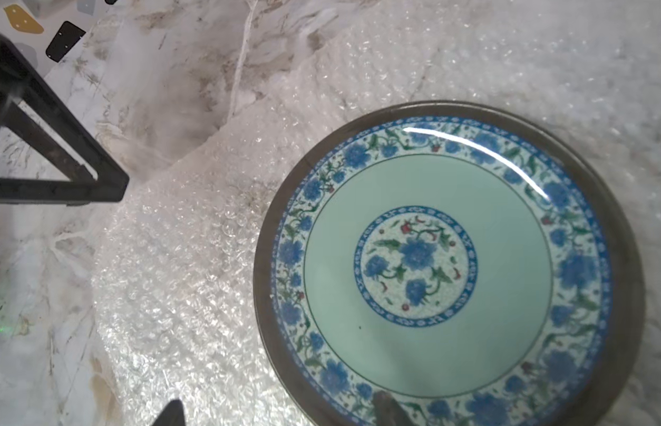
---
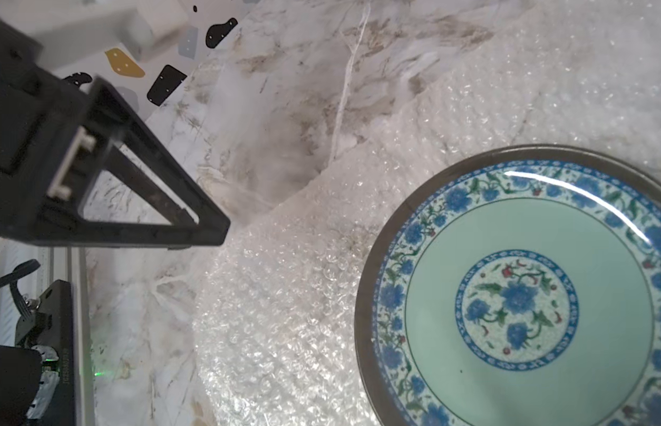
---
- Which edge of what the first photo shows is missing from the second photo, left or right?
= right
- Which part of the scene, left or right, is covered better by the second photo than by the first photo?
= left
